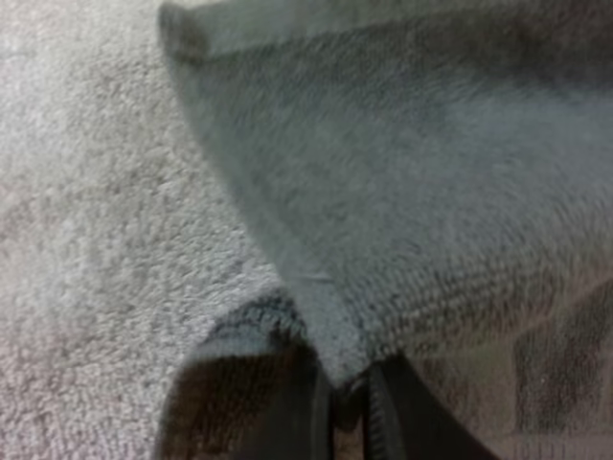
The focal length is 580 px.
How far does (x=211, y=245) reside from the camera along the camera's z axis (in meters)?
0.121

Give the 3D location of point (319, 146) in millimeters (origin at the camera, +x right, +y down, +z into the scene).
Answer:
(0, -20, 127)

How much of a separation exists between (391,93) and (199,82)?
4.4 centimetres

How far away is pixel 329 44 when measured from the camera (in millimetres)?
139

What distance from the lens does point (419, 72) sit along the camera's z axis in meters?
0.138

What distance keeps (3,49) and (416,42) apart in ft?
0.425

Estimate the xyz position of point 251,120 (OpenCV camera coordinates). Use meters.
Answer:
(-0.015, -0.027, 0.130)

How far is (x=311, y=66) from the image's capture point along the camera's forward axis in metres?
0.136

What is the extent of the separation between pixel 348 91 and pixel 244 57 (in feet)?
0.083

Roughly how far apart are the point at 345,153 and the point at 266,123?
0.019 meters

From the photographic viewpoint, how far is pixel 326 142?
0.417 feet

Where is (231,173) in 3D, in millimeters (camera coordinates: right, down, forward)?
(-19, -14, 125)

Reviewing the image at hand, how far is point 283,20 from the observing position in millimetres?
139

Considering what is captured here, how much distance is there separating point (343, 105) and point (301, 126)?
0.012 meters

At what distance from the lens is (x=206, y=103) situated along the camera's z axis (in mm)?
131

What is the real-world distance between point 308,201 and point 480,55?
0.059 m

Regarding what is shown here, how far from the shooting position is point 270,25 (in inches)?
5.44

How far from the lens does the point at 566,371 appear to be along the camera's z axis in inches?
5.17
